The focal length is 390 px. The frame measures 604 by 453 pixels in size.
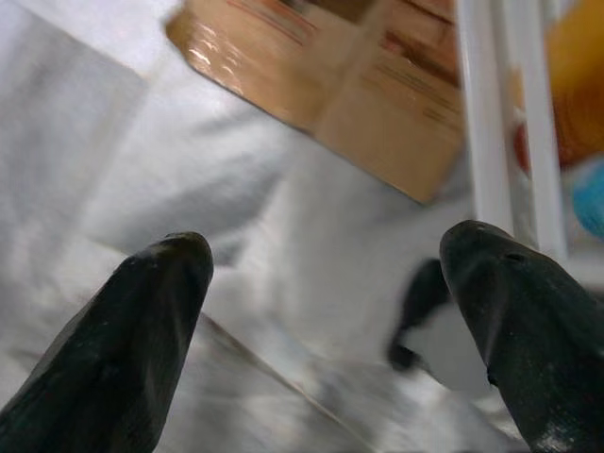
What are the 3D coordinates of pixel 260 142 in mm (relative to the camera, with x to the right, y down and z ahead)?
(-78, -144, 662)

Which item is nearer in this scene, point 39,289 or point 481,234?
point 481,234

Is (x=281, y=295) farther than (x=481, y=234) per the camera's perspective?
Yes

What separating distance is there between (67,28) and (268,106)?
17.37 inches

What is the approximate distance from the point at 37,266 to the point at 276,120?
1.742 feet

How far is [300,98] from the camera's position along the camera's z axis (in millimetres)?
641

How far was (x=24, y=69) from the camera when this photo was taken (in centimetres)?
74.2

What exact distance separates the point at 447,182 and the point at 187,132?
0.46 metres

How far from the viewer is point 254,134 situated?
663 millimetres

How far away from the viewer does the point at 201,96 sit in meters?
0.68

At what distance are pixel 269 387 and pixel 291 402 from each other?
0.04m

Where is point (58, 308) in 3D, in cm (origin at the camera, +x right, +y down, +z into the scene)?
(-45.9, 15.3, 70.5)

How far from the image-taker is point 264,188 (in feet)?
2.17

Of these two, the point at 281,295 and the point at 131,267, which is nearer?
the point at 131,267

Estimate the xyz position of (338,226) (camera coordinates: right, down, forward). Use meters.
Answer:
(0.055, 0.000, 0.640)

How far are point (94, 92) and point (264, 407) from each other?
654 millimetres

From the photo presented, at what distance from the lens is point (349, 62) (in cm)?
62.5

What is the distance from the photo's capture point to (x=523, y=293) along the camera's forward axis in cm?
6.7

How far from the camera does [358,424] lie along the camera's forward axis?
62.8cm

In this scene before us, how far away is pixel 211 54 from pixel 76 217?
39.1 cm

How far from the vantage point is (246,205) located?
0.67 metres
